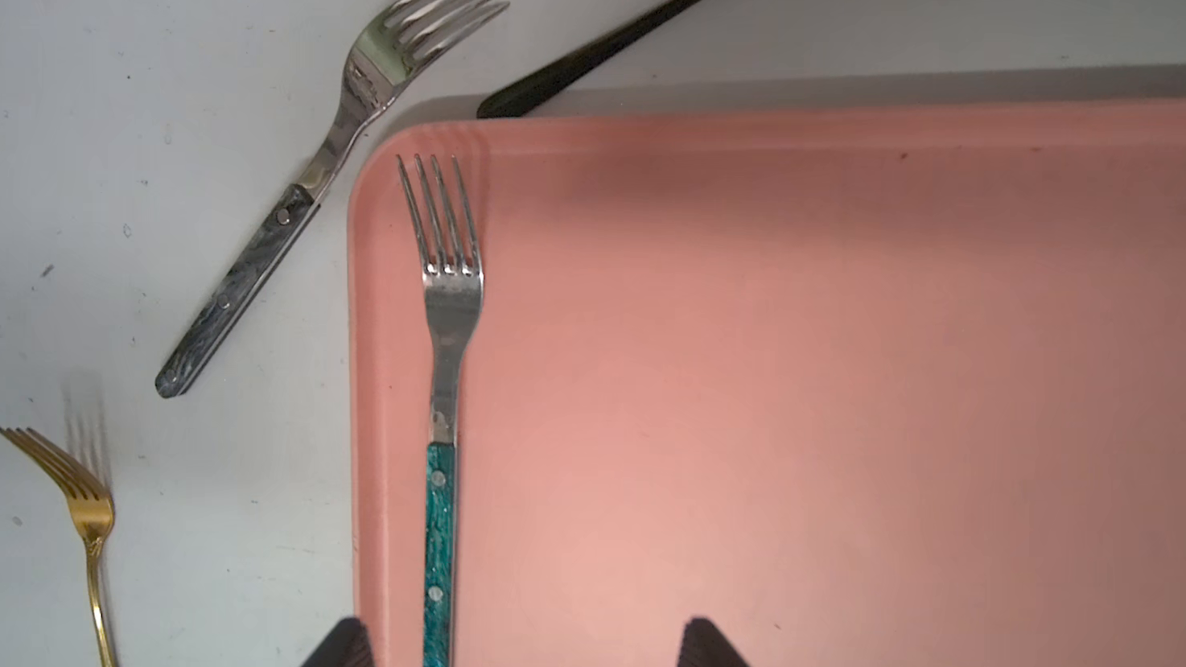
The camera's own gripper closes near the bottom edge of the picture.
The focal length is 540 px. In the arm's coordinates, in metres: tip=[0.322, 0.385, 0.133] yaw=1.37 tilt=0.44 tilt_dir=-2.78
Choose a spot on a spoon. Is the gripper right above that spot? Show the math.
Spoon: at (545, 84)
Spot straight below the gripper: (598, 452)
Error right in the picture ≈ -0.021 m
Error up in the picture ≈ 0.125 m
Picture right, in the arm's axes = (cos(yaw), sin(yaw)) = (cos(1.37), sin(1.37)) = (0.199, 0.980)
Picture up, in the arm's axes = (-sin(yaw), cos(yaw)) = (-0.980, 0.199)
Move = error right * picture right + error up * picture up = -0.021 * (0.199, 0.980) + 0.125 * (-0.980, 0.199) = (-0.127, 0.004) m
New position = tip + move = (0.322, 0.385) + (-0.127, 0.004) = (0.195, 0.389) m
Distance to move = sqrt((-0.127)^2 + 0.004^2) = 0.127 m
Lined up (within 0.02 m)? 0.127 >= 0.02, so no
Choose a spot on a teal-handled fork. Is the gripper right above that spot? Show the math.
Teal-handled fork: at (448, 249)
Spot straight below the gripper: (598, 452)
Error right in the picture ≈ -0.057 m
Error up in the picture ≈ 0.071 m
Picture right, in the arm's axes = (cos(yaw), sin(yaw)) = (cos(1.37), sin(1.37)) = (0.199, 0.980)
Picture up, in the arm's axes = (-sin(yaw), cos(yaw)) = (-0.980, 0.199)
Move = error right * picture right + error up * picture up = -0.057 * (0.199, 0.980) + 0.071 * (-0.980, 0.199) = (-0.081, -0.042) m
New position = tip + move = (0.322, 0.385) + (-0.081, -0.042) = (0.241, 0.343) m
Distance to move = sqrt((-0.081)^2 + (-0.042)^2) = 0.091 m
Lined up (within 0.02 m)? 0.091 >= 0.02, so no
